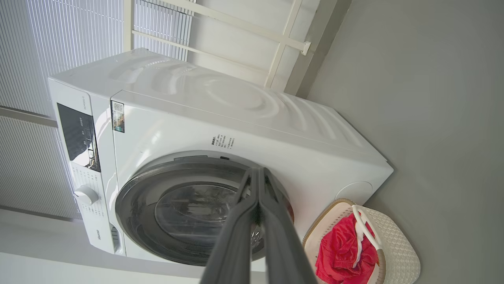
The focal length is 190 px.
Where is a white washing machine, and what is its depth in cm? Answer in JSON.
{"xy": [168, 124], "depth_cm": 40.8}
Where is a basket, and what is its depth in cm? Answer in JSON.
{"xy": [399, 261], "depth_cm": 38.2}
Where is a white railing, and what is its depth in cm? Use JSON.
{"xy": [282, 38], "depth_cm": 114.5}
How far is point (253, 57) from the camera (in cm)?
126.8
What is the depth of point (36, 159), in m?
1.638
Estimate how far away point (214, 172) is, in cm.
44.3
